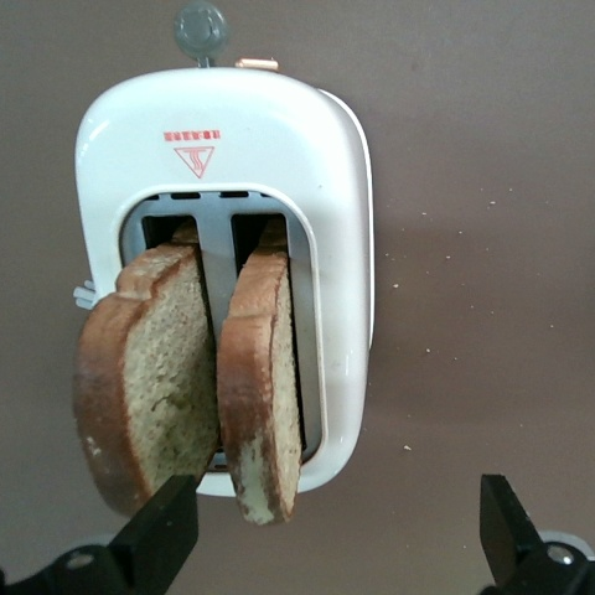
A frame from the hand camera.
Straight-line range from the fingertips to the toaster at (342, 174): 0.126 m.
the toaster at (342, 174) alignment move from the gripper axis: 0.002 m left, 0.114 m up.
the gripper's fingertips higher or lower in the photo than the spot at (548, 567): Higher.
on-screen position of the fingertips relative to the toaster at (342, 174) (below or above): Below.
